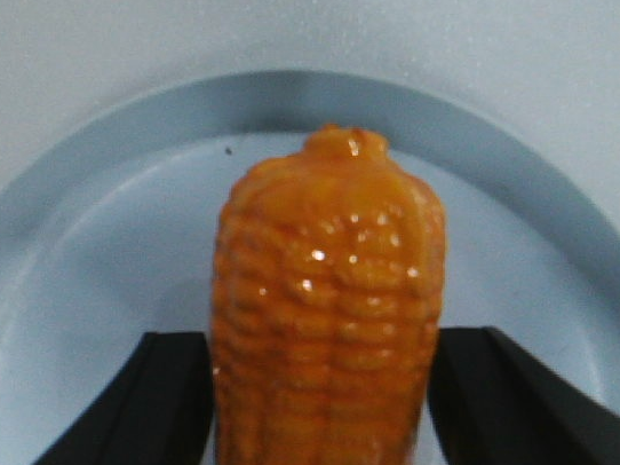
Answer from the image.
Measured from the camera, the point at (60, 362) is 15 cm away.
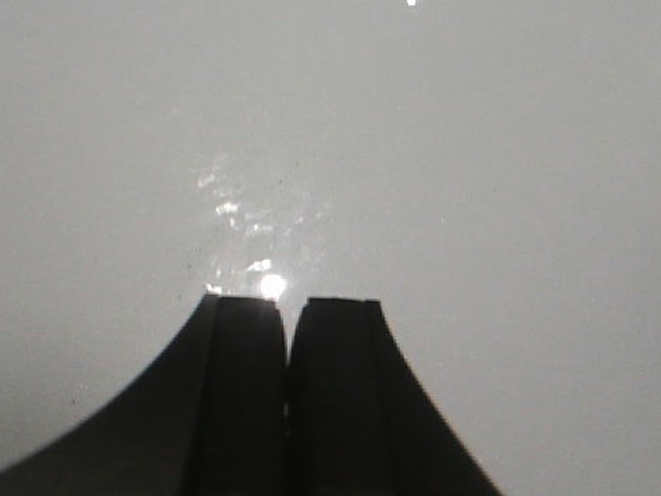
Measured from the camera, the point at (335, 268) is 40 cm away.
